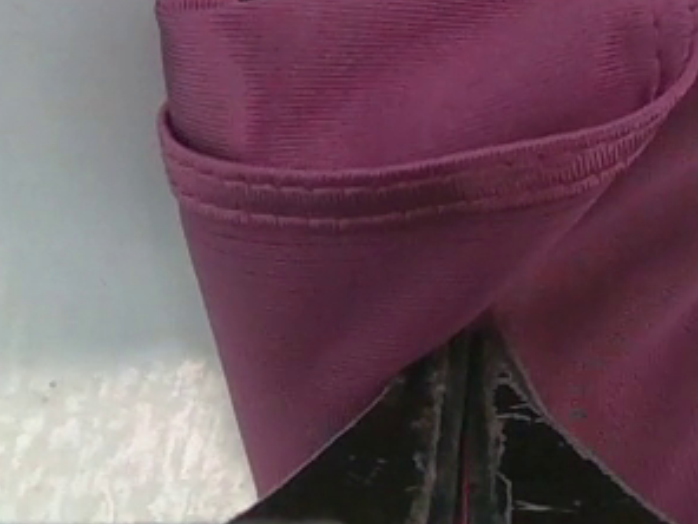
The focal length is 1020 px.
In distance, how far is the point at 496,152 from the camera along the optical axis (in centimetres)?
11.1

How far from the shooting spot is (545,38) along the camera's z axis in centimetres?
11.3

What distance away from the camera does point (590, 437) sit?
16.2 centimetres

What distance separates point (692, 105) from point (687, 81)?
1.7 centimetres

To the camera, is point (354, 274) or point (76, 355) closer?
point (354, 274)

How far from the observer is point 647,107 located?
0.368ft

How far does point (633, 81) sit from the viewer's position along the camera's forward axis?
0.371 ft

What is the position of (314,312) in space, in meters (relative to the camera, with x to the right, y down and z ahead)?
(-0.004, 0.006, 0.121)

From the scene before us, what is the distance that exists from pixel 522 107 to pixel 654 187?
3.4 cm

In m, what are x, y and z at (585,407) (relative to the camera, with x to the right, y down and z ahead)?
(0.038, 0.023, 0.158)

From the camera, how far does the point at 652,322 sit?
15.5 cm

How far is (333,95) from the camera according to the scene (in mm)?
114

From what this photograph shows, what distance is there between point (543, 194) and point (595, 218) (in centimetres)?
2.6

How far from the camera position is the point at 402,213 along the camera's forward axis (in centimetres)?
11.3

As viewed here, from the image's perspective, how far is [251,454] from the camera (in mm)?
145

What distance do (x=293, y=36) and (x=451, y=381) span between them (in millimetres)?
43

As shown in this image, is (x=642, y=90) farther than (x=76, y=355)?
No

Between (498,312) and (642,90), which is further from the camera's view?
(498,312)

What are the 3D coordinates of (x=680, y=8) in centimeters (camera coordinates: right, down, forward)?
(3.8, -2.9, 11.1)
